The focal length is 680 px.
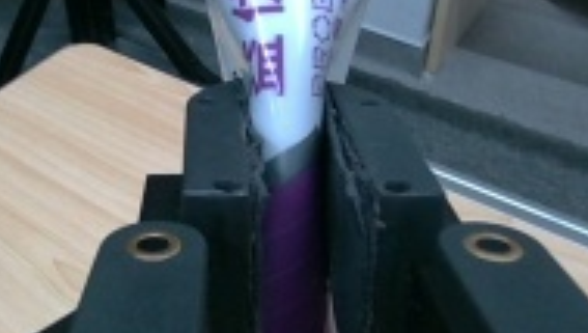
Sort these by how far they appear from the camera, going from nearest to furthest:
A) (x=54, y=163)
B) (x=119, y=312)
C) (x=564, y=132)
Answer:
(x=119, y=312), (x=54, y=163), (x=564, y=132)

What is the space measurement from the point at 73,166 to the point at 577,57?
1.40m

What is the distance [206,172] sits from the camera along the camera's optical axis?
0.08 metres

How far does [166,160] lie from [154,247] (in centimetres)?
39.7

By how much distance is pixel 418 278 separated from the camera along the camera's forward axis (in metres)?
0.08

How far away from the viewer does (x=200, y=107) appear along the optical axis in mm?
93

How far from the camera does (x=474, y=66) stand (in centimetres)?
154.9

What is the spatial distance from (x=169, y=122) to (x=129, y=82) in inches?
2.45

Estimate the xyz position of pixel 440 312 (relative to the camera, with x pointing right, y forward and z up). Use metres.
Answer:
(0.014, 0.072, -0.014)

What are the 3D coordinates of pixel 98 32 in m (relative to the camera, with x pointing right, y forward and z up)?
(-0.462, 1.535, 0.314)

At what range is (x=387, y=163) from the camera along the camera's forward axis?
0.08m

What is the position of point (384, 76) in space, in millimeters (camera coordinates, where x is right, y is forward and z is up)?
(198, 1528, 204)

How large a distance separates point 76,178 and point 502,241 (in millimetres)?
407

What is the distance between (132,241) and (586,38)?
174.8cm

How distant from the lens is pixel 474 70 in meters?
1.54

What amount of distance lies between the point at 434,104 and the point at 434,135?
93 millimetres

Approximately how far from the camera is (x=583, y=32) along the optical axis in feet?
5.43

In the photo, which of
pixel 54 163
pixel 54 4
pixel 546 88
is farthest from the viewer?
pixel 54 4

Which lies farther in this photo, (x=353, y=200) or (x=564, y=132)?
(x=564, y=132)

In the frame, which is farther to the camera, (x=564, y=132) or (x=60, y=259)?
(x=564, y=132)

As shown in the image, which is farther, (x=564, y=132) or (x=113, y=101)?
(x=564, y=132)

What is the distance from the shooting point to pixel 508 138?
4.595 feet

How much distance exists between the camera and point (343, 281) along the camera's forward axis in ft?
0.29
